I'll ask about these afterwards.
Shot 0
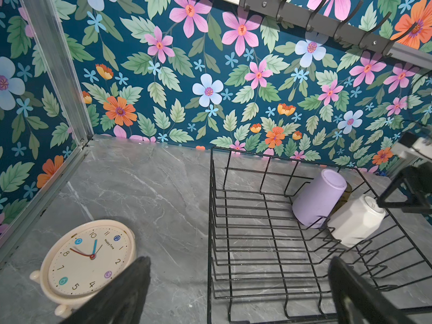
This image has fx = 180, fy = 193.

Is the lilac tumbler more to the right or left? right
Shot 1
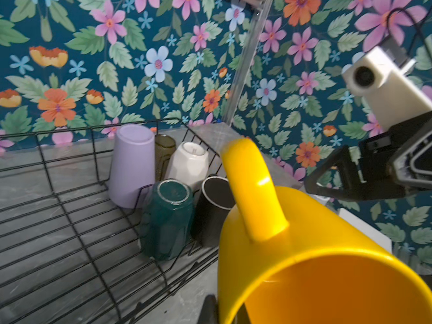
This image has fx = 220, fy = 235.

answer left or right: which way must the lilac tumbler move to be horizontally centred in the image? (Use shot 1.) right
